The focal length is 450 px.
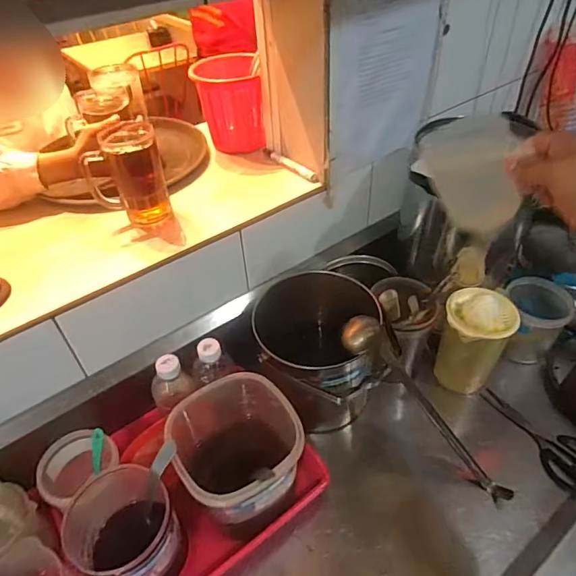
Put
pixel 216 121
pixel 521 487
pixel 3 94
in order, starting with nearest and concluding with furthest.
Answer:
pixel 521 487
pixel 216 121
pixel 3 94

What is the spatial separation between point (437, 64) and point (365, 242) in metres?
0.352

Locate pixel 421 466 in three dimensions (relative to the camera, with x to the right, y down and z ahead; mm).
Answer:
(276, 370, 940)

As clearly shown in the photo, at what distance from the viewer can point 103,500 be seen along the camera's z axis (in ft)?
1.876

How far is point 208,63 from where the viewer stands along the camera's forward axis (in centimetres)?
85.7

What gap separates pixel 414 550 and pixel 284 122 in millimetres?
715

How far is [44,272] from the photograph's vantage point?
785mm

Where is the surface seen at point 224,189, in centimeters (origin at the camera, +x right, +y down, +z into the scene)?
(-11.2, -17.5, 80.5)

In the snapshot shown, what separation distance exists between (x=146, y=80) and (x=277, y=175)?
2.095 meters

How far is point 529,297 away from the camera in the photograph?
930 millimetres

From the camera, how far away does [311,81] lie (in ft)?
2.314

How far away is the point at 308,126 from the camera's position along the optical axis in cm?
76.1

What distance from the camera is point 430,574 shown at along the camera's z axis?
62.6cm

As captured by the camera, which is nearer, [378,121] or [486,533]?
[486,533]

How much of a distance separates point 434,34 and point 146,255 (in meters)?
0.598

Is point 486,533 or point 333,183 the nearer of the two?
point 486,533

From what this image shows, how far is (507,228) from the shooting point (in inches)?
30.20

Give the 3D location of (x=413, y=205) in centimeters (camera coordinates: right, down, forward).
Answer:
(22.1, -14.6, 80.0)

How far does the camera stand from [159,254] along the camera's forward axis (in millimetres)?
702

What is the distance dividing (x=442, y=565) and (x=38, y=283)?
0.770m

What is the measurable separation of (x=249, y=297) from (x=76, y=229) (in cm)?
33.2

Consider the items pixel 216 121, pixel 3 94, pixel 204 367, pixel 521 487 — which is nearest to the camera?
pixel 204 367

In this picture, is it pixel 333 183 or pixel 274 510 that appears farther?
pixel 333 183
